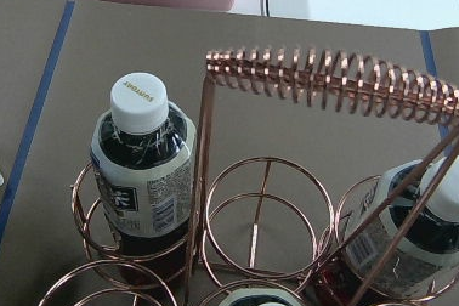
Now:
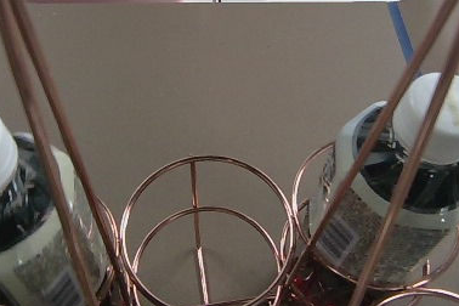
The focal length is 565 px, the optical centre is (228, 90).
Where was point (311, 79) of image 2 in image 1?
hidden
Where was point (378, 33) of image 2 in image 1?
[409, 59]
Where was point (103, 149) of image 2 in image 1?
hidden
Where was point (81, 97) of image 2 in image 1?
hidden
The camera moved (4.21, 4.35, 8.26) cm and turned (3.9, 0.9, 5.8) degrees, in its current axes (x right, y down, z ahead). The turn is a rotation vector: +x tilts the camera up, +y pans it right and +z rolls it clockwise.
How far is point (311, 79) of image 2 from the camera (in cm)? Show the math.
Same point in image 1: hidden, so can't triangulate
Depth ≈ 49.8 cm
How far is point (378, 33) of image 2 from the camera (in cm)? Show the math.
Same point in image 1: (409, 59)
Lens distortion: small
With the camera's turn undone = (409, 59) rotated by (-3.9, -0.9, -5.8) degrees = (397, 80)
Disparity in y = 80 - 33 = 47 px
Pixels from centre = 80 - 90 = -10 px
Depth = (focal length · move down - pixels from centre · move ahead) / disparity = (565 · 4.35 - (-10) · 8.26) / 47 = (2457.75 - (-82.6)) / 47 = 2540.35 / 47 = 54.0 cm
